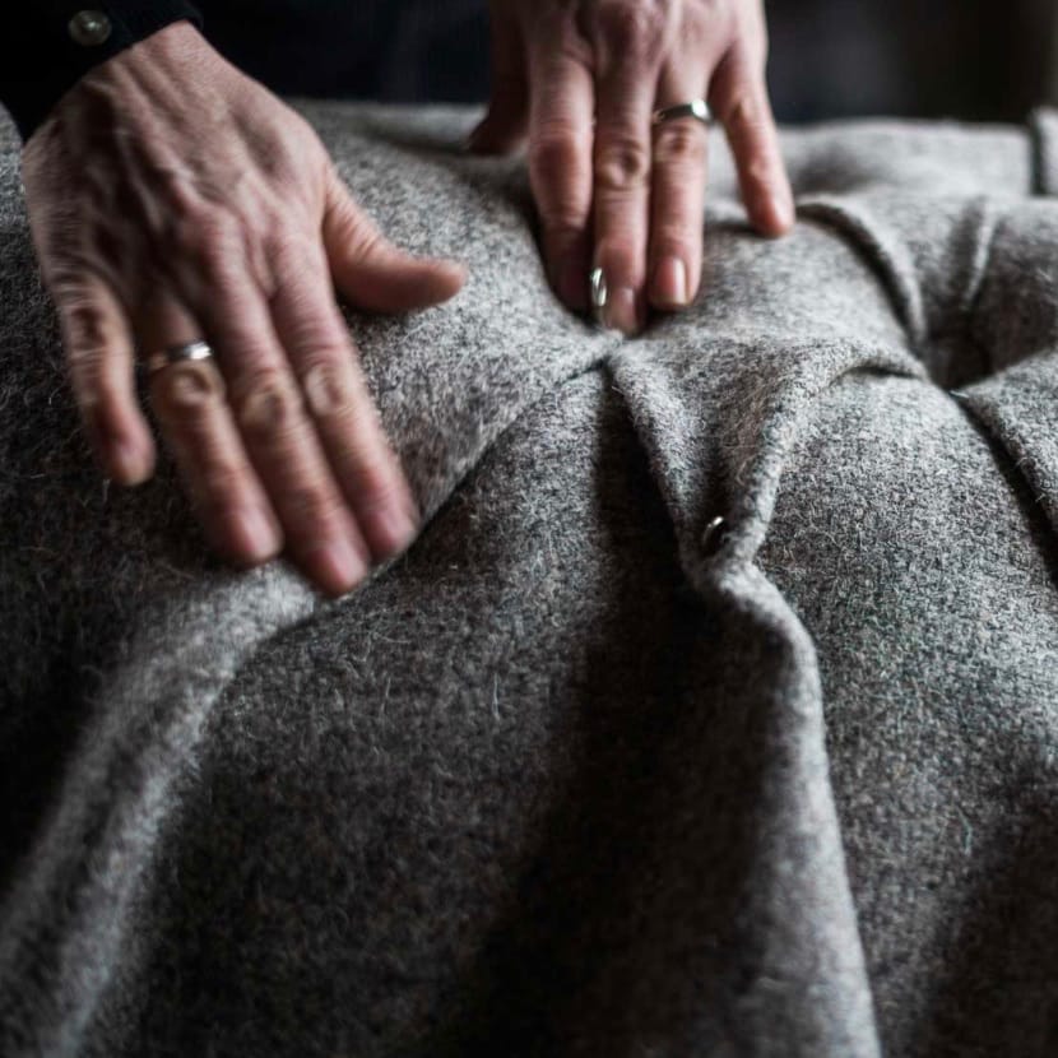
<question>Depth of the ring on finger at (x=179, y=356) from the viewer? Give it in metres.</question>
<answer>Roughly 0.507 m</answer>
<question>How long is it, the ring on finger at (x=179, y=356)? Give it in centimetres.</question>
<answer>Roughly 2.0 cm</answer>
